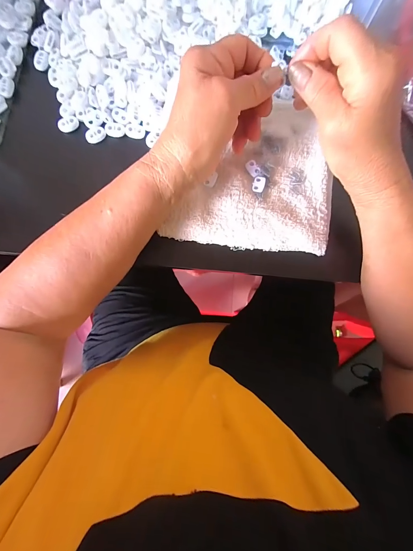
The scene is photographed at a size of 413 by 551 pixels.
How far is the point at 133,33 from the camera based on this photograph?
277mm

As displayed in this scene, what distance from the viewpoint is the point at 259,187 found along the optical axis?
27.9 cm

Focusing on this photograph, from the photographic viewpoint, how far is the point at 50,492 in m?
0.149

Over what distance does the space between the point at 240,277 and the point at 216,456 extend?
0.859m

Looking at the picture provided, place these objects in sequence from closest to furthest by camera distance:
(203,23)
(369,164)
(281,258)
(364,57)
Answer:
(364,57) < (369,164) < (203,23) < (281,258)

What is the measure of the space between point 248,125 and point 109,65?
0.179 metres

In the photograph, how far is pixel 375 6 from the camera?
26.7cm

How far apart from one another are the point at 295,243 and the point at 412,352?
0.157 metres

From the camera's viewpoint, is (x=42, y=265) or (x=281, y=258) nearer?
(x=42, y=265)

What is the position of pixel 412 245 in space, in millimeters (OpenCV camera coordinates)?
(182, -26, 225)

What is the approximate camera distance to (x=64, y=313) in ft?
0.780

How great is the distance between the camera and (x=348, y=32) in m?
0.172

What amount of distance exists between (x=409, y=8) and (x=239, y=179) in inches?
8.66

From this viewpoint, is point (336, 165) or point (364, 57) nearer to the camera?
point (364, 57)

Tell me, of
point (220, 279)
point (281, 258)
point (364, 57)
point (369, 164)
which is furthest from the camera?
point (220, 279)

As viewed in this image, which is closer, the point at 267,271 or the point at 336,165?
the point at 336,165

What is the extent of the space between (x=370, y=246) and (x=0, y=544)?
1.094ft

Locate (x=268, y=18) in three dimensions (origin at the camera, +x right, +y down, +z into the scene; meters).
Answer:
(0.072, -0.298, 0.295)

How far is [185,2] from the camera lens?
27.8 centimetres

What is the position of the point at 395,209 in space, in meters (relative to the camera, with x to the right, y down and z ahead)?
(0.159, -0.056, 0.214)

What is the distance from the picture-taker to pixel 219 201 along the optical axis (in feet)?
0.906

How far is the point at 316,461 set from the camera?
179 millimetres

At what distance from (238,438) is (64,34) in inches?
17.74
